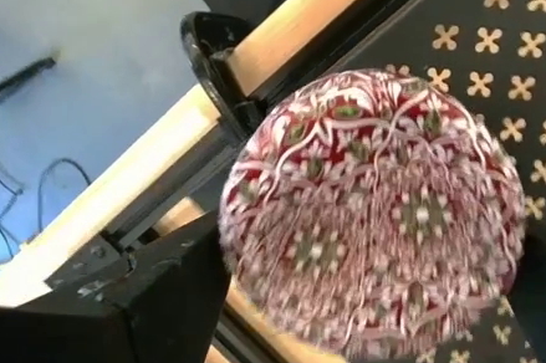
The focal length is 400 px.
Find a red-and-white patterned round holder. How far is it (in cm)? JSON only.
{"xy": [373, 208], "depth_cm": 8.5}
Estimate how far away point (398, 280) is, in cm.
8.7
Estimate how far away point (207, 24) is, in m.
0.232
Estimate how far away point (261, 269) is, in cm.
8.9
